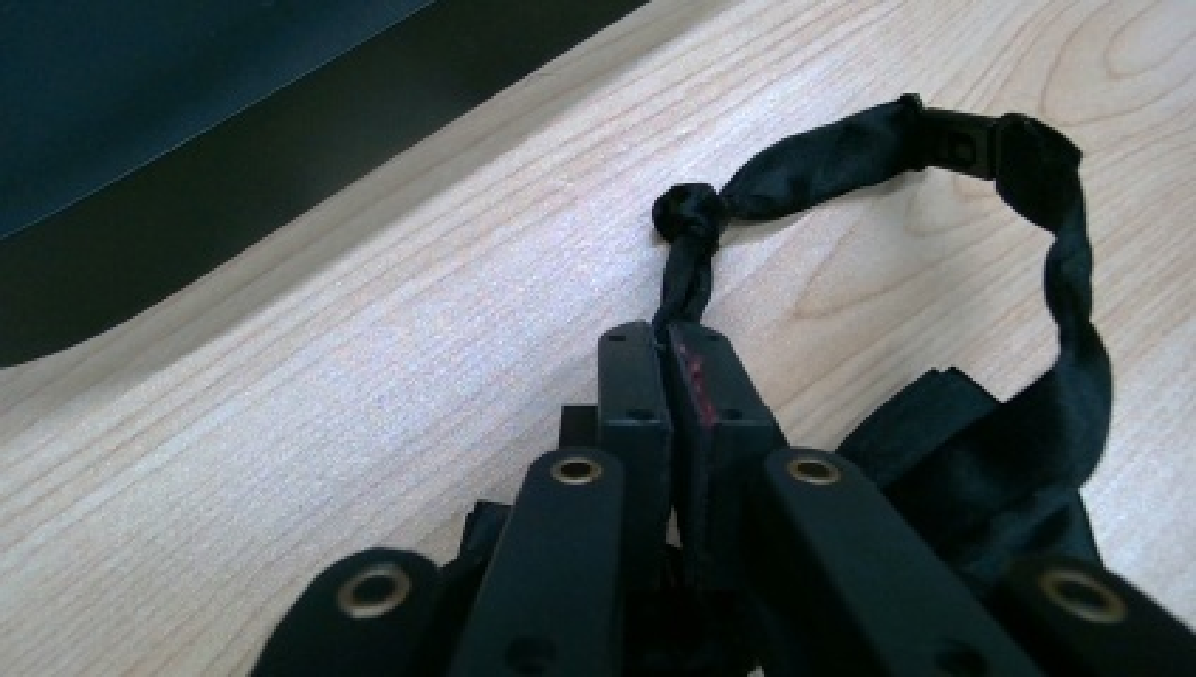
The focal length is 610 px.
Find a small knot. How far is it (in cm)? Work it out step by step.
Position in the image: (692, 212)
Edge pixels: (656, 205), (727, 223)
Size in the image = √((727 - 656)² + (223 - 205)²) = 73 px
Real size ≈ 1.5 cm
Depth = focal length · real size / size in the image = 610 · 1.5 / 73 = 12.5 cm
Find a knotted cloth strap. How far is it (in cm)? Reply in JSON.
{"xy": [974, 495], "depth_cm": 8.4}
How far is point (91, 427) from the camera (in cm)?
11.4
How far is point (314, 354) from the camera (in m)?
0.12
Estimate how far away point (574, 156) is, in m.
0.13
